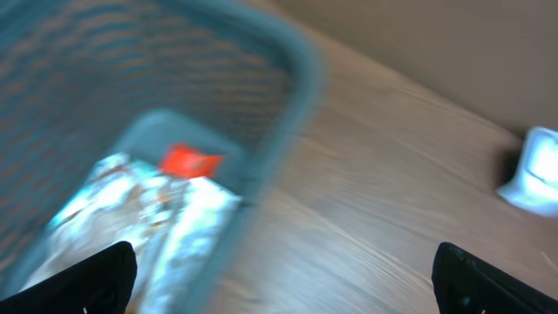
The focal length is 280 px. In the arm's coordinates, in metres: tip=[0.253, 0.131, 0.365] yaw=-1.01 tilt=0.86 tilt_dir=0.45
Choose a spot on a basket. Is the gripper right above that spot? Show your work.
Basket: at (136, 75)
Spot straight below the gripper: (246, 272)
Error right in the picture: about -0.184 m
Error up in the picture: about 0.270 m
Picture right, in the arm's axes = (cos(yaw), sin(yaw)) = (cos(-1.01), sin(-1.01)) = (0.532, -0.847)
Picture up, in the arm's axes = (-sin(yaw), cos(yaw)) = (0.847, 0.532)
Move = error right * picture right + error up * picture up = -0.184 * (0.532, -0.847) + 0.270 * (0.847, 0.532) = (0.131, 0.299) m
Goal = tip + move = (0.253, 0.131) + (0.131, 0.299) = (0.384, 0.430) m
Distance to move = sqrt(0.131^2 + 0.299^2) = 0.326 m
Lined up (within 0.02 m)? 0.326 >= 0.02, so no
